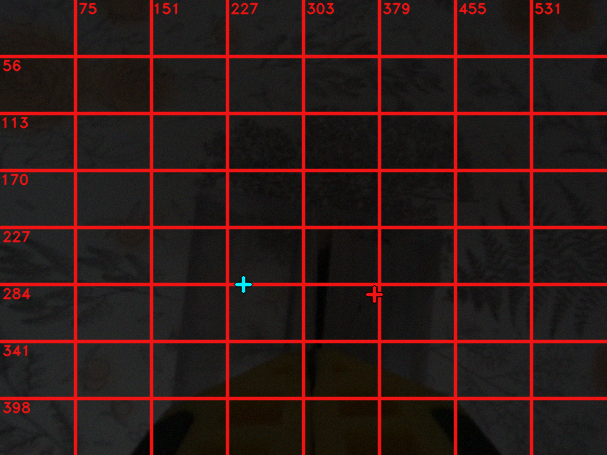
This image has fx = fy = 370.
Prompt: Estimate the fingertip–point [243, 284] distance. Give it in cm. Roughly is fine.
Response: 9 centimetres

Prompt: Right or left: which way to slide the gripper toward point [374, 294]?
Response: right

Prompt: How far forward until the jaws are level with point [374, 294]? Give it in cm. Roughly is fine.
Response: 4 centimetres

